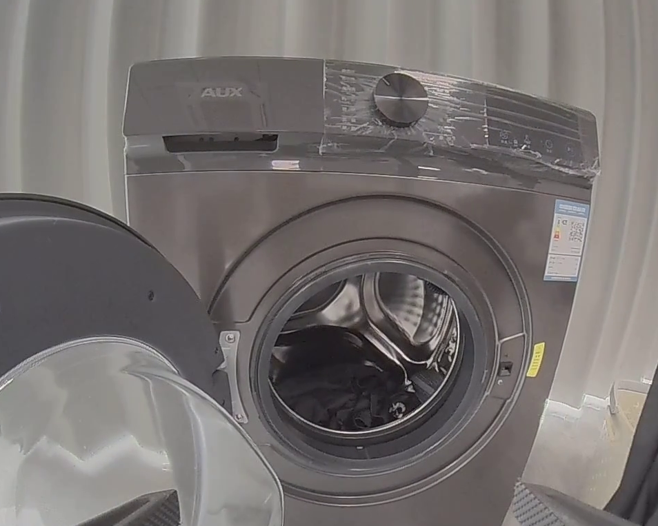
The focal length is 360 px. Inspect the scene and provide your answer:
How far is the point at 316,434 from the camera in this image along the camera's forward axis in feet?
1.68

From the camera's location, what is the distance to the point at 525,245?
424mm

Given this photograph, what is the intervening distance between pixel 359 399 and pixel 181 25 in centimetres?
84.7

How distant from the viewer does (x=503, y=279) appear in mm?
435

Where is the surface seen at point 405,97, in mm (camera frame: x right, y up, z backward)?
(79, 175, -360)

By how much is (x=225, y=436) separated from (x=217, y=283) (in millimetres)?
180

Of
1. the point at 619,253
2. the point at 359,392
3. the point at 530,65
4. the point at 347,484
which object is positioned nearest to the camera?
the point at 347,484

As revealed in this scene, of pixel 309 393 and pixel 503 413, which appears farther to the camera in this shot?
pixel 309 393

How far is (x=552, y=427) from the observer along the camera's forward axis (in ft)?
3.25

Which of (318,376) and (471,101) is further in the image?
(318,376)

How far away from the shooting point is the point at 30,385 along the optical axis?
0.474 ft

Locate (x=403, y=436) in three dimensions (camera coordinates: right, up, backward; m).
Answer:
(0.118, -0.274, -0.518)

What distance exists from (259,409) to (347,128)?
351 mm

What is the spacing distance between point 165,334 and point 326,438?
0.35 meters

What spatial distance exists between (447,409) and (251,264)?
358 mm

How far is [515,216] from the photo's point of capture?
414 mm

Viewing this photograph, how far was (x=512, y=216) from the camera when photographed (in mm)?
414

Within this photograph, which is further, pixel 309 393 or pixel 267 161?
pixel 309 393

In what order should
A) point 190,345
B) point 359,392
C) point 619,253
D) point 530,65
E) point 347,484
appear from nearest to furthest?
point 190,345
point 347,484
point 359,392
point 530,65
point 619,253

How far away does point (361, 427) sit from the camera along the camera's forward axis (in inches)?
22.25

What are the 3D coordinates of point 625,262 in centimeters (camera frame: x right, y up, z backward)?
(101.0, 3.3, -100.6)

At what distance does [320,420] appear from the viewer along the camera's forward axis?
0.58 m

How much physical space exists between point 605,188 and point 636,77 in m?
0.38
